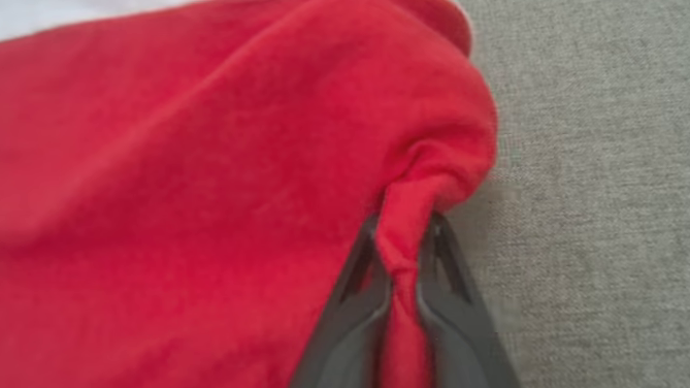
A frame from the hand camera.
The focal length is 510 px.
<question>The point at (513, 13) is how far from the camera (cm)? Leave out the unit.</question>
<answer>18.1</answer>
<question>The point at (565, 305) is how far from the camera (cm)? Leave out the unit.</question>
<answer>11.1</answer>
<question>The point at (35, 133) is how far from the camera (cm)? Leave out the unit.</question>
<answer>13.8</answer>
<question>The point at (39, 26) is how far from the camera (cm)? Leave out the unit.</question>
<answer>14.3</answer>
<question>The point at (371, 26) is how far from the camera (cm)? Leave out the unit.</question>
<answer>10.5</answer>
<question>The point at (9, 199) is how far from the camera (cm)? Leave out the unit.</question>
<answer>13.4</answer>
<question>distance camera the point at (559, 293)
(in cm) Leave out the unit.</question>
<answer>11.3</answer>
